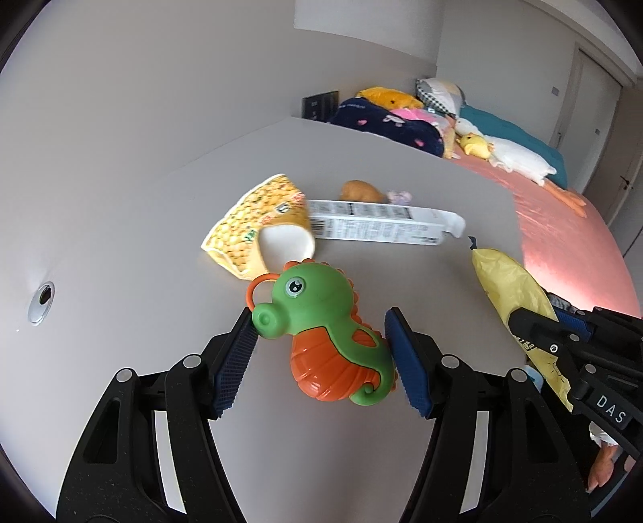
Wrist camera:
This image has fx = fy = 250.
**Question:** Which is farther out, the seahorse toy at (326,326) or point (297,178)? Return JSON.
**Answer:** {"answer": "point (297,178)"}

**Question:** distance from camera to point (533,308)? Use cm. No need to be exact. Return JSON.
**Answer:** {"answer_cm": 11}

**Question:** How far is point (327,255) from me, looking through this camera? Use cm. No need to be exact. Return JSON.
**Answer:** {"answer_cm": 22}

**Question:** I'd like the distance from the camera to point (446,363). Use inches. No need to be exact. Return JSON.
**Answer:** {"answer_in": 3}

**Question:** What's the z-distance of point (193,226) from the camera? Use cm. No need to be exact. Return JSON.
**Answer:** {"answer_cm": 24}

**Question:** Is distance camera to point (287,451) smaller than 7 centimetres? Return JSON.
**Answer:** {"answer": false}

